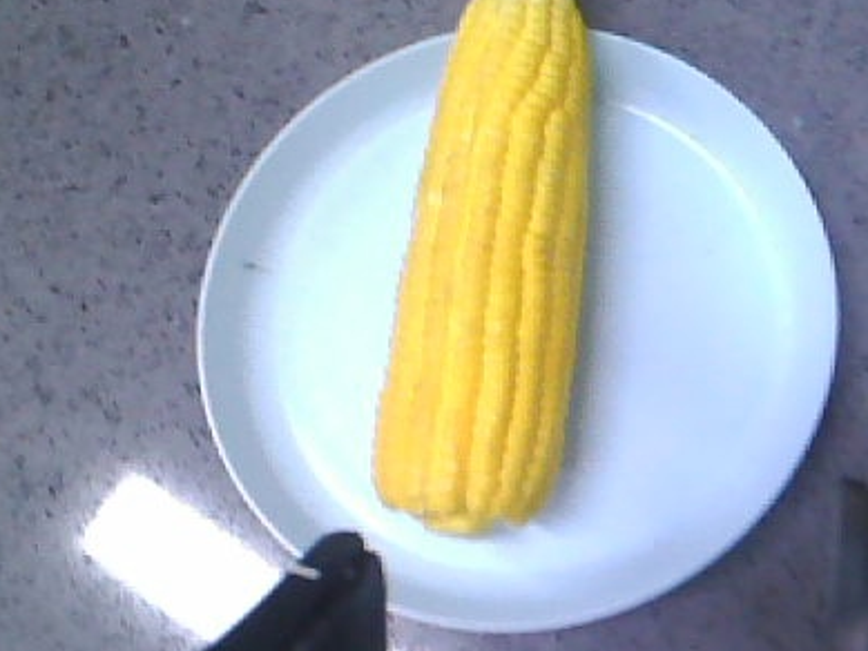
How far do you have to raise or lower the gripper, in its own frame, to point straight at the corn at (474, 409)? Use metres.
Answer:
down 0.055 metres
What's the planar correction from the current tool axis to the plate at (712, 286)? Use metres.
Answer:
right 0.032 metres, down 0.041 metres
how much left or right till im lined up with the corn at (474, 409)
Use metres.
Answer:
left 0.035 metres
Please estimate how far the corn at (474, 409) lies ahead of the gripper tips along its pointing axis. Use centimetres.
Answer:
around 15.9 centimetres
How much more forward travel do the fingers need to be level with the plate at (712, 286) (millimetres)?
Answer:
around 218 millimetres
